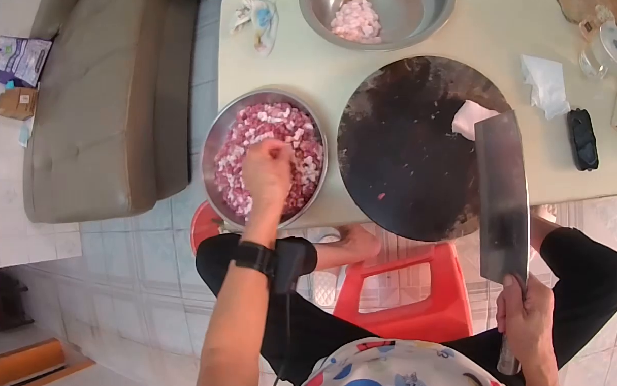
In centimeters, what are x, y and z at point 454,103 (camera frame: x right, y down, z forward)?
(24.1, -15.1, 46.4)

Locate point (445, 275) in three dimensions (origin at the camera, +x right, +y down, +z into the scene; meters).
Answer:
(0.308, 0.184, 0.640)

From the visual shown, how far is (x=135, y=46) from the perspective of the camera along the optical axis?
2.891 feet

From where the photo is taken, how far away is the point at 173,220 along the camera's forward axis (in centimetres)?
127.8

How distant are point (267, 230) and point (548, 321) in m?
0.37

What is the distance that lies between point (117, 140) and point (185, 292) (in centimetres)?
72.5

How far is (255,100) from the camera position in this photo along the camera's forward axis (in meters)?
0.60

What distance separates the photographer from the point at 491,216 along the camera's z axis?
1.165 feet

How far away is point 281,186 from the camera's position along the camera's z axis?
0.45 m

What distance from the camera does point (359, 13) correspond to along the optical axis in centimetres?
52.8

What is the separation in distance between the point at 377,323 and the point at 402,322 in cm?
4.9

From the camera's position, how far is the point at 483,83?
1.465 feet

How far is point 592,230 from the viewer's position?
2.474 ft

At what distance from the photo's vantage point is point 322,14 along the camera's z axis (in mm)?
544

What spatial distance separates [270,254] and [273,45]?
1.485 feet

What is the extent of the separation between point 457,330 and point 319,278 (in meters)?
0.63

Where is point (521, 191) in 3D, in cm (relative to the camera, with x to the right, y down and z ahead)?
(24.0, -0.3, 29.4)

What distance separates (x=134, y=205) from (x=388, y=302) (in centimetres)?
89.6
